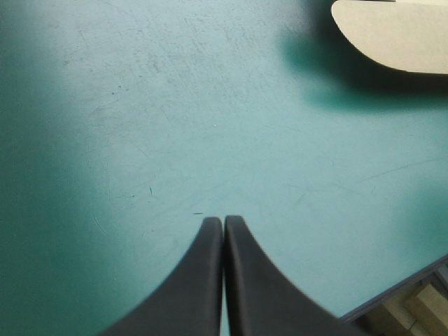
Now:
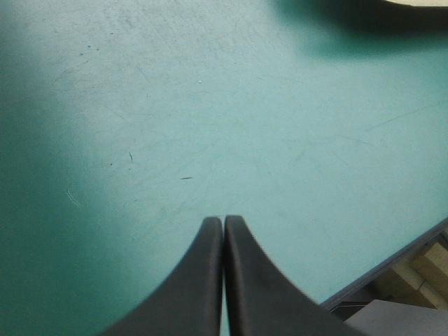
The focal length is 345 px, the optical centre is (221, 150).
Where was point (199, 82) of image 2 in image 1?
[214, 126]
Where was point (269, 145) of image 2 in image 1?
[272, 188]
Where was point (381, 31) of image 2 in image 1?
[379, 90]
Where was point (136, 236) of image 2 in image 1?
[151, 263]
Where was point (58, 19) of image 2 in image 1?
[94, 60]
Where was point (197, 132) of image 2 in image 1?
[210, 172]
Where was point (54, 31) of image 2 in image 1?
[90, 70]
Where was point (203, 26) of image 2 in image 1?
[220, 74]
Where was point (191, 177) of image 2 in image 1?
[202, 213]
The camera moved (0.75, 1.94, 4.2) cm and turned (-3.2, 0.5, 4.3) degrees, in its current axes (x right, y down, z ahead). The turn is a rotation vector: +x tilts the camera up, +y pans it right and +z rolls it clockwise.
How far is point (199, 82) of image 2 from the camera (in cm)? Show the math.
In image 1: (214, 126)
Lens distortion: small
Corrected for the turn = (214, 126) rotated by (3.2, -0.5, -4.3) degrees = (208, 107)
Parallax in y = 107 − 82 = 25 px
Pixels from centre = 107 − 150 = -43 px
Depth = (focal length × move down − pixels from centre × move ahead) ÷ parallax = (345 × 1.94 − (-43) × 4.2) ÷ 25 = (669.3 − (-180.6)) ÷ 25 = 849.9 ÷ 25 = 34.0 cm
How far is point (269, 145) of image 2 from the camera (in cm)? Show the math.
In image 1: (272, 188)
Lens distortion: small
Corrected for the turn = (272, 188) rotated by (3.2, -0.5, -4.3) degrees = (271, 165)
Parallax in y = 165 − 145 = 20 px
Pixels from centre = 165 − 150 = 15 px
Depth = (focal length × move down − pixels from centre × move ahead) ÷ parallax = (345 × 1.94 − 15 × 4.2) ÷ 20 = (669.3 − 63) ÷ 20 = 606.3 ÷ 20 = 30.3 cm
